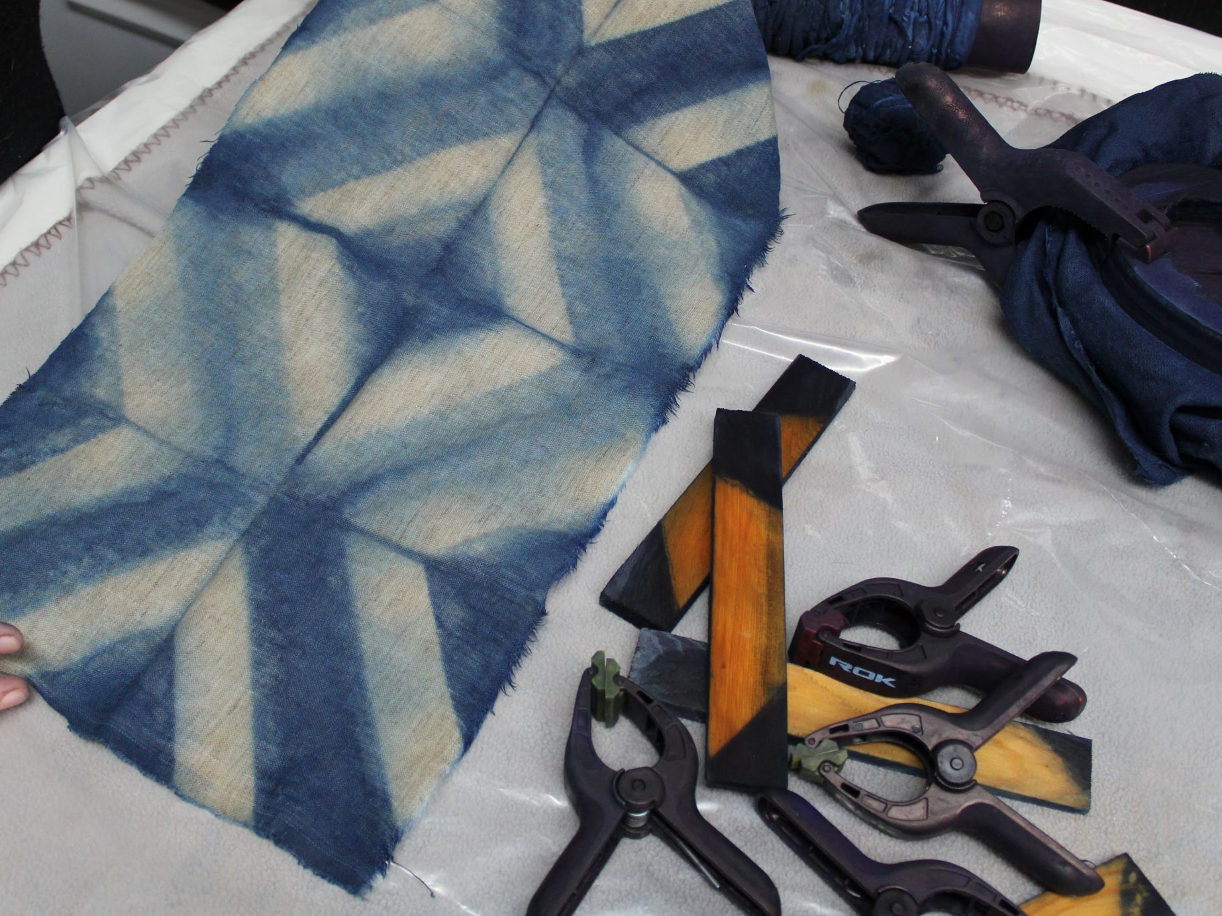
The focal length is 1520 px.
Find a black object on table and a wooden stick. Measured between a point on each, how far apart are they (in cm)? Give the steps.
Black object on table: pixel (958, 775), depth ≈ 56.6 cm
Wooden stick: pixel (837, 701), depth ≈ 59.9 cm
Offset in the image plane ≈ 4.4 cm
Depth offset = 59.9 - 56.6 = 3.3 cm
Straight-line distance = sqrt(offset in the image plane^2 + depth offset^2) = sqrt(4.4^2 + 3.3^2) = 5.5 cm
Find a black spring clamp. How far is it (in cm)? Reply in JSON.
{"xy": [1009, 187], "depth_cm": 73.5}
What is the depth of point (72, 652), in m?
0.61
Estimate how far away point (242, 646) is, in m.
0.61
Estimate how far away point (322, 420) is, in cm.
68.0
